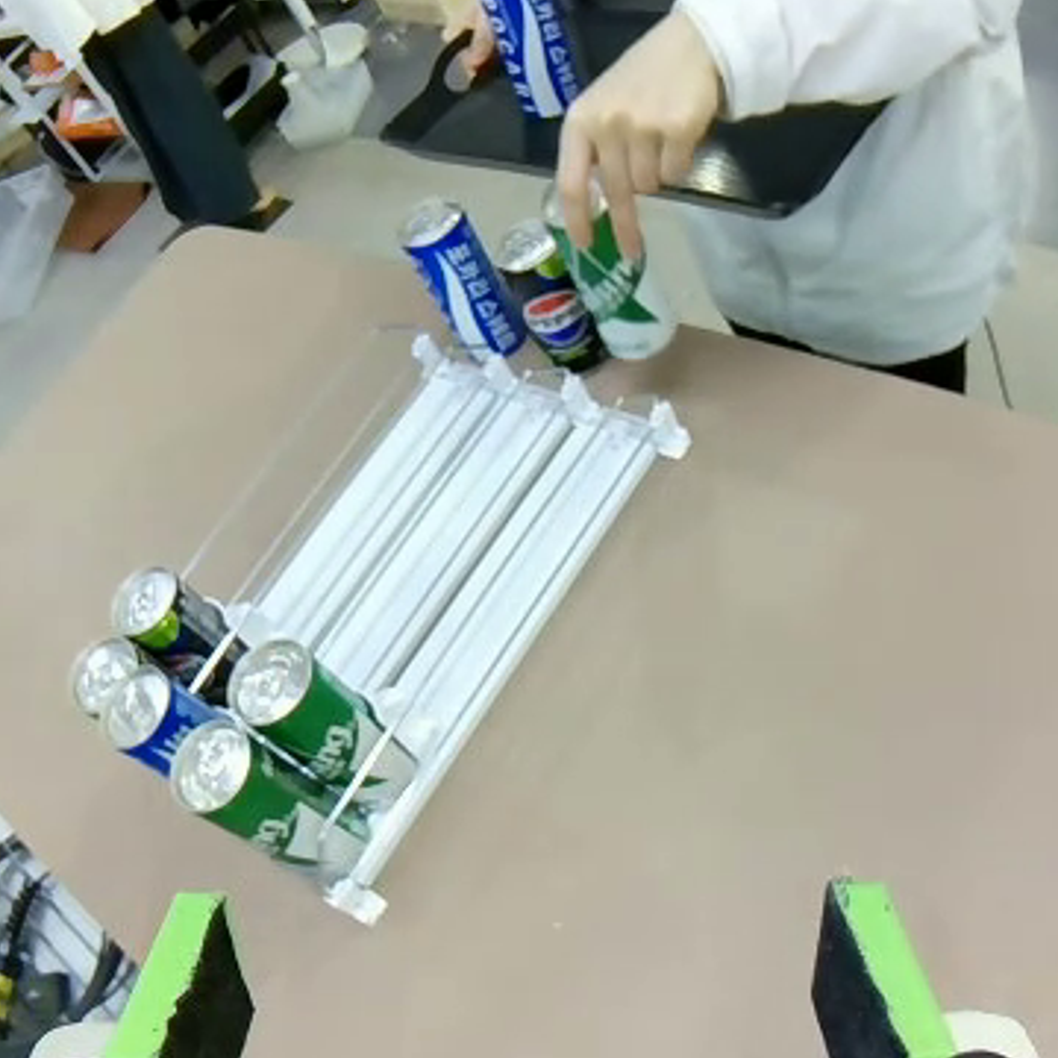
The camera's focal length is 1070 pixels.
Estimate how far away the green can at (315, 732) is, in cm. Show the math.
True span ≈ 4.8 cm
Edge pixels: (294, 757), (352, 691)
Span in the image = √((352 − 294)² + (757 − 691)²) = 88 px
Distance from the camera = focal length × true span ÷ span in the image = 1070 × 4.8 ÷ 88 = 58.4 cm
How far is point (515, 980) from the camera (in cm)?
56.5
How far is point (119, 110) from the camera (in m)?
2.316
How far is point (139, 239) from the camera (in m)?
3.004
